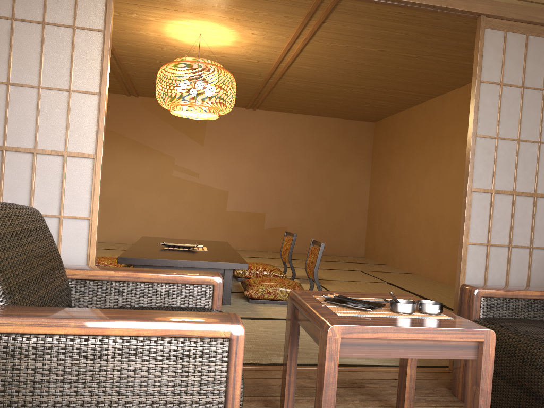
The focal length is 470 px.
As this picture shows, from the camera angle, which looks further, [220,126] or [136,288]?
[220,126]

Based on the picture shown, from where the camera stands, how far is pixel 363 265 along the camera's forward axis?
7339 mm

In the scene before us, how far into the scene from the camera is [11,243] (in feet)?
4.45

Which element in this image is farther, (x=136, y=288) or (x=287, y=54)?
(x=287, y=54)

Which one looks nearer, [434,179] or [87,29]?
[87,29]

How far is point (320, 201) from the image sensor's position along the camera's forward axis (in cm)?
855

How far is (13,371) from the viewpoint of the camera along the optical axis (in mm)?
1088

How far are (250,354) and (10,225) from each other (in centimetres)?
156

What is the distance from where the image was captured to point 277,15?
13.6 ft

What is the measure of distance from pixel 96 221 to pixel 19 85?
0.71 metres

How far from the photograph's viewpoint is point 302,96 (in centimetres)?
711

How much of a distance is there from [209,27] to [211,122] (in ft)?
11.9

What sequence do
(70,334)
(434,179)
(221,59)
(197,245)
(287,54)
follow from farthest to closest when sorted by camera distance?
(434,179)
(221,59)
(287,54)
(197,245)
(70,334)

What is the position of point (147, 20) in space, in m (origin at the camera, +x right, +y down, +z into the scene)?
(-1.18, -1.84, 4.49)

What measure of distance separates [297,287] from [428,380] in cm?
178

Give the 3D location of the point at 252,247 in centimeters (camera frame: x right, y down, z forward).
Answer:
(-35, 60, 835)

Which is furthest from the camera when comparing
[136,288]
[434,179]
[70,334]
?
[434,179]

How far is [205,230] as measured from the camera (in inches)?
323

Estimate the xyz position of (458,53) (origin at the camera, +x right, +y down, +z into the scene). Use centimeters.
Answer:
(188, -161, 475)

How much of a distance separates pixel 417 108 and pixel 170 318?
663 cm

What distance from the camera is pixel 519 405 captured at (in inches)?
70.9

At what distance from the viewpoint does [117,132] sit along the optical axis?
25.9 feet

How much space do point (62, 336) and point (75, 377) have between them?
0.34 feet
